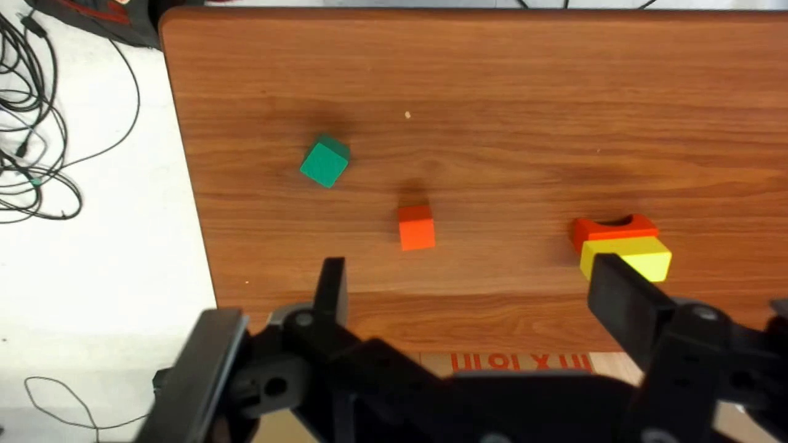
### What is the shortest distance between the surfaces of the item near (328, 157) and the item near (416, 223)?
6.6 cm

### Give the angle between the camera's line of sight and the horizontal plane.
61 deg

